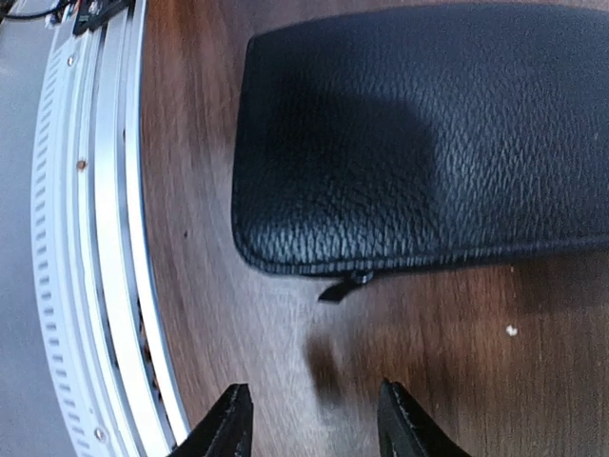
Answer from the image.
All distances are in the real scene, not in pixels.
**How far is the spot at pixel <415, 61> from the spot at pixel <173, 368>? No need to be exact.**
The distance is about 169 mm.

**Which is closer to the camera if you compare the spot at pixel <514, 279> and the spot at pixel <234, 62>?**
The spot at pixel <514, 279>, by the look of it.

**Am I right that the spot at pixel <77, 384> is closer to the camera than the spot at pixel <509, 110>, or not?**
no

